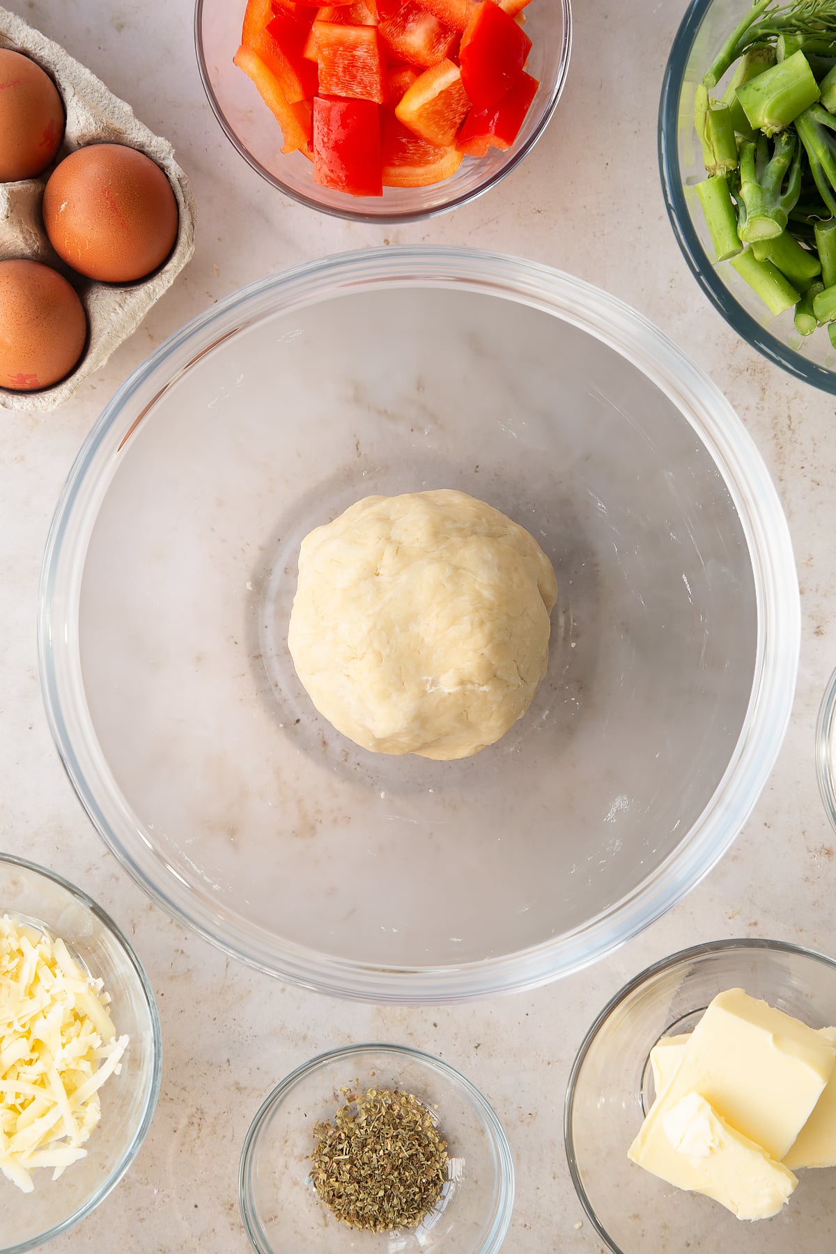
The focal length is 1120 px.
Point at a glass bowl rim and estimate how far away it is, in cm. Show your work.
Pixel: (740, 489)
Endpoints: (445, 251), (508, 991)
Size in the image = sqrt((508 - 445)^2 + (991 - 251)^2) = 743 px
Physical size: about 23.4 cm
Depth = focal length * physical size / size in the image = 1120 * 23.4 / 743 = 35.3 cm
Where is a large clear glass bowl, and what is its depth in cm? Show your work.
Pixel: (228, 587)
Endpoints: (47, 669), (792, 581)
Size in the image = sqrt((792 - 47)^2 + (669 - 581)^2) = 750 px
Physical size: about 24.5 cm
Depth = focal length * physical size / size in the image = 1120 * 24.5 / 750 = 36.6 cm
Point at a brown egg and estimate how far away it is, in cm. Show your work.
Pixel: (111, 213)
Endpoints: (72, 153), (148, 274)
Size in the image = sqrt((148 - 72)^2 + (274 - 153)^2) = 143 px
Physical size: about 4.3 cm
Depth = focal length * physical size / size in the image = 1120 * 4.3 / 143 = 33.7 cm
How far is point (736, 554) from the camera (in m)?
0.35
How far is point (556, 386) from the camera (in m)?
0.36
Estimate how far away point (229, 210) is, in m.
0.38
